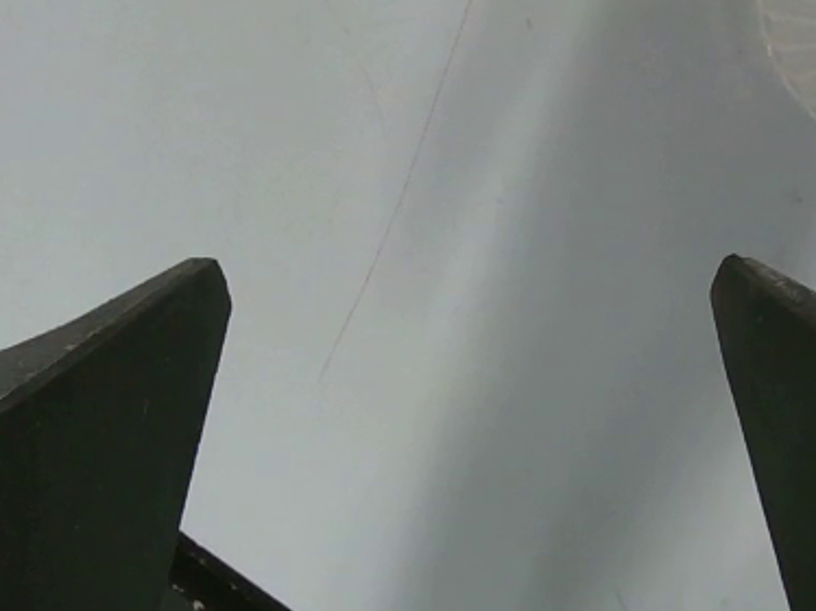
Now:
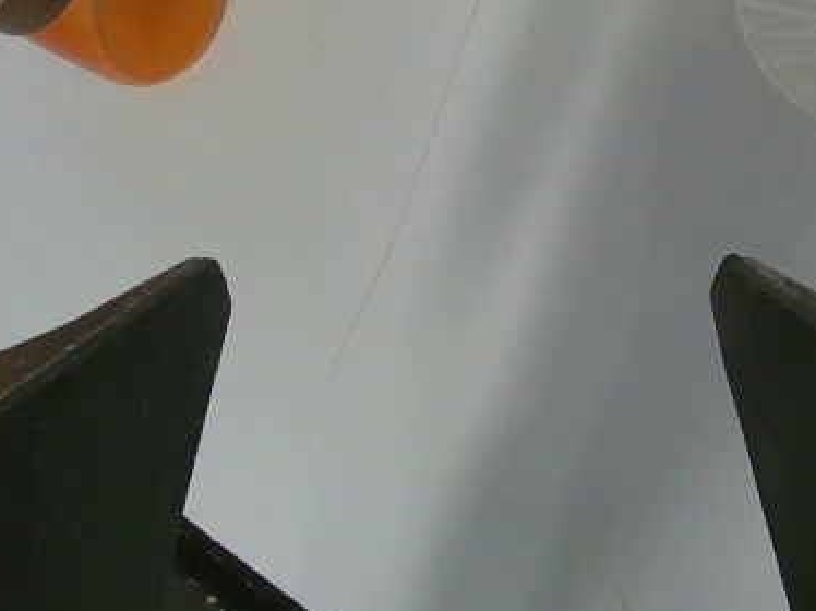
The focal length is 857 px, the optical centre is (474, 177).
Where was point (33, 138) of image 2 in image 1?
out of view
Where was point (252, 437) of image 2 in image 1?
[237, 441]
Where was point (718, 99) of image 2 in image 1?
[722, 102]
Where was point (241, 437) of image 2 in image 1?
[225, 441]
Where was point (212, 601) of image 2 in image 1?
[198, 606]
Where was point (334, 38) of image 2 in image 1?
[321, 30]
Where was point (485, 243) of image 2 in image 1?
[481, 245]
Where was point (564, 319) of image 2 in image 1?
[562, 323]
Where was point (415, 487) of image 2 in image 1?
[409, 492]
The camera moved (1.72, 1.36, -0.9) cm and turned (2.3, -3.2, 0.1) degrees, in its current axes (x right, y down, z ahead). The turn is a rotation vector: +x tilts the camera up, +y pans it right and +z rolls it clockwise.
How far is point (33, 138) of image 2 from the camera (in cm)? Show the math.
Match in image 1: out of view, so can't triangulate
Depth by eye ≈ 44.9 cm
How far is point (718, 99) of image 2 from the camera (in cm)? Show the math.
Match in image 1: (722, 102)
Lens distortion: small
Corrected for the turn = (722, 102) rotated by (-2.3, 3.2, -0.1) degrees = (774, 135)
Disparity in x = 774 - 718 = 56 px
Pixels from centre = 774 - 474 = 300 px
Depth = (focal length · move right - pixels from centre · move ahead) / disparity = (857 · 1.72 - 300 · (-0.9)) / 56 = (1474.04 - (-270)) / 56 = 1744.04 / 56 = 31.1 cm
